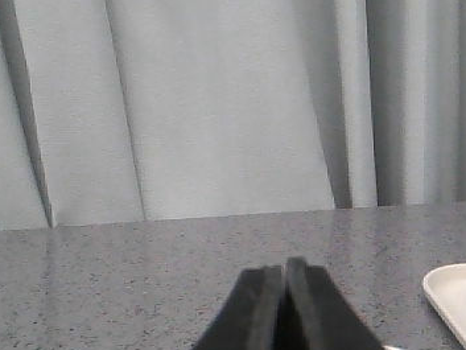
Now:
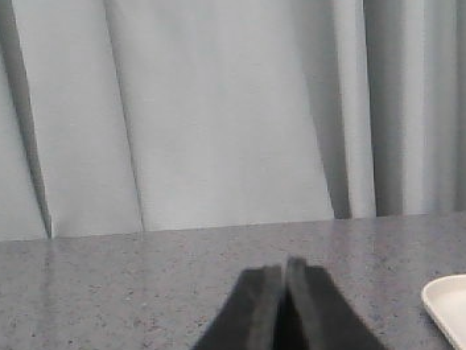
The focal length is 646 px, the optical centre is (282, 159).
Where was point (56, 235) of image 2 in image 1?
[56, 224]
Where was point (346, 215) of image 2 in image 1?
[347, 205]
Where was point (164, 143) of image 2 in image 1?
[165, 133]
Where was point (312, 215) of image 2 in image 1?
[313, 205]
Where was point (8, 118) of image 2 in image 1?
[9, 107]
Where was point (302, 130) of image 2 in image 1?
[304, 120]
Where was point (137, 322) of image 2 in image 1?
[139, 310]
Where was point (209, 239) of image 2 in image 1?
[210, 229]
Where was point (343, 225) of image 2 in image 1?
[344, 214]
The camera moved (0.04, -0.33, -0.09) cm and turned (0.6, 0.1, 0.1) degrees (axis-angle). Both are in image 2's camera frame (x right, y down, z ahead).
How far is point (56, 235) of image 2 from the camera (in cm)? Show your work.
Match in image 1: (56, 224)
Lens distortion: small
With the camera's turn undone = (56, 224) rotated by (-0.6, -0.1, -0.1) degrees = (55, 231)
Disparity in y = 231 − 235 = -4 px, too small to triangulate
Estimated depth ≈ 63.0 cm
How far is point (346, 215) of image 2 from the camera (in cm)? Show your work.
Match in image 1: (347, 205)
Lens distortion: small
With the camera's turn undone = (347, 205) rotated by (-0.6, -0.1, -0.1) degrees = (346, 212)
Disparity in y = 212 − 215 = -3 px, too small to triangulate
Estimated depth ≈ 66.7 cm
